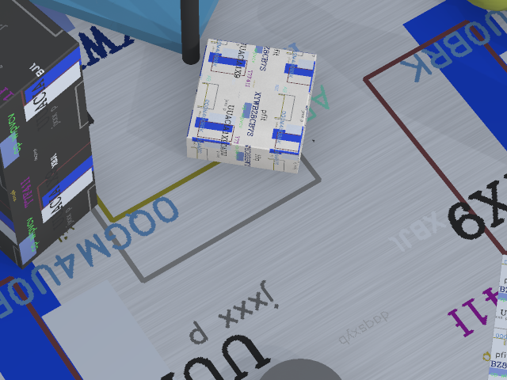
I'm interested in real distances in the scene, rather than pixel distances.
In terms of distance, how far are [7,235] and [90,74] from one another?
160 millimetres

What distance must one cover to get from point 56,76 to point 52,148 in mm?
74

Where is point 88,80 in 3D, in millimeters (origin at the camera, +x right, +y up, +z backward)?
(-116, 77, -1448)

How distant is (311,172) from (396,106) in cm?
8.1

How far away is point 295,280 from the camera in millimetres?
1373

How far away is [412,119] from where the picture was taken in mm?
1435

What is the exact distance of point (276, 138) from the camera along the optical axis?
4.573 ft

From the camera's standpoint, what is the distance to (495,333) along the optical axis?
135.6 cm

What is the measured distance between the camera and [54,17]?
147.3cm

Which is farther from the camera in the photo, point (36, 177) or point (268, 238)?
point (268, 238)

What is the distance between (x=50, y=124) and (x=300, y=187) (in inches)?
8.53

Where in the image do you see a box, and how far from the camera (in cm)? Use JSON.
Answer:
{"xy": [251, 105], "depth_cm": 140.6}

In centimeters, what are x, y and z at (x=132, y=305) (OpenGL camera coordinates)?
(-8.0, -7.7, -136.3)

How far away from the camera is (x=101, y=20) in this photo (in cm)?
146.2

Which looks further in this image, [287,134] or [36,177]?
[287,134]

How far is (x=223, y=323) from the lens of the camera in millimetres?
1358

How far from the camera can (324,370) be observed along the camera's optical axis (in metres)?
1.32
